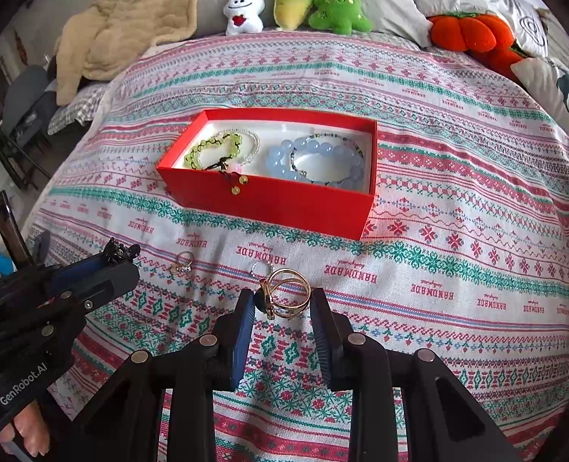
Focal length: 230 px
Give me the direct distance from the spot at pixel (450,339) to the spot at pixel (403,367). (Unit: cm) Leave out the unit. 12.4
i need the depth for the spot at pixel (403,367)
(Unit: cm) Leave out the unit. 6.1
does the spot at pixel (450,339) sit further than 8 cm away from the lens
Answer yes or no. Yes.
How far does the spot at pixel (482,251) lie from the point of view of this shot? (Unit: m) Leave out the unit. 0.160
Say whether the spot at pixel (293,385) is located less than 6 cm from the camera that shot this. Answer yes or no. No.
